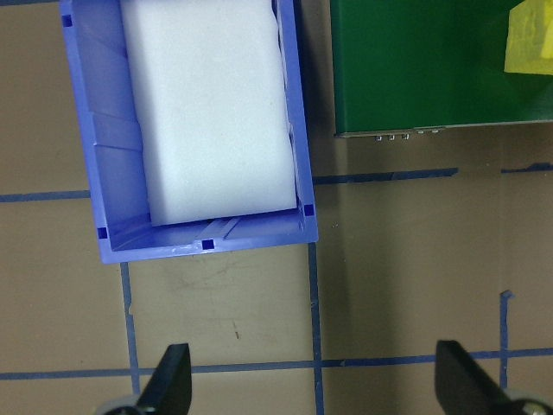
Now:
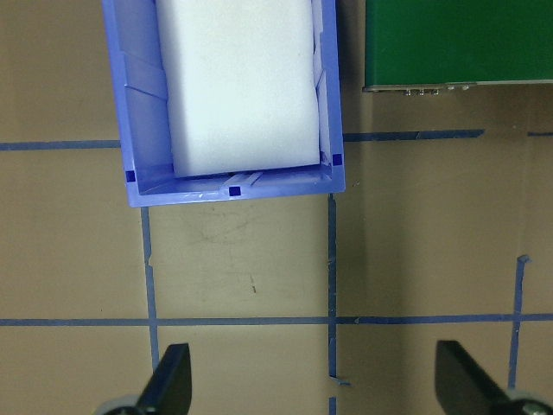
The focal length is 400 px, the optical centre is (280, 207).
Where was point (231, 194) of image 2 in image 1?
[204, 247]
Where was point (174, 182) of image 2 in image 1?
[151, 232]
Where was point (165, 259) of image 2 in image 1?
[145, 308]
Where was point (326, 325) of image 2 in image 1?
[311, 369]
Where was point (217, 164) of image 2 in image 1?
[194, 212]
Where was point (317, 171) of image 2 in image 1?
[294, 216]
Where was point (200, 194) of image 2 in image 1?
[173, 249]
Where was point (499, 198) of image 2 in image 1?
[478, 235]
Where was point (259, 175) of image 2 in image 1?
[236, 222]
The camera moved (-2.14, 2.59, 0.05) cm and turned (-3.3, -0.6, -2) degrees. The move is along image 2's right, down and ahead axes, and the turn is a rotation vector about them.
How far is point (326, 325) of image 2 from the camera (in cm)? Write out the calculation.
In image 1: (311, 369)
Lens distortion: small
With the camera's turn undone = (311, 369) rotated by (3.3, 0.6, 2) degrees = (309, 344)
Shift in y = 344 - 325 = 19 px
Pixels from centre = 344 - 207 = 137 px
Depth = (focal length · move down - pixels from centre · move ahead) / shift = (400 · 2.59 - 137 · 0.05) / 19 = (1036 - 6.85) / 19 = 1029.15 / 19 = 54.2 cm
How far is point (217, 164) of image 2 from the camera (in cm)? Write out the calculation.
In image 1: (194, 212)
Lens distortion: small
With the camera's turn undone = (194, 212) rotated by (3.3, 0.6, 2) degrees = (199, 186)
Shift in y = 186 - 164 = 22 px
Pixels from centre = 186 - 207 = -21 px
Depth = (focal length · move down - pixels from centre · move ahead) / shift = (400 · 2.59 - (-21) · 0.05) / 22 = (1036 - (-1.05)) / 22 = 1037.05 / 22 = 47.1 cm
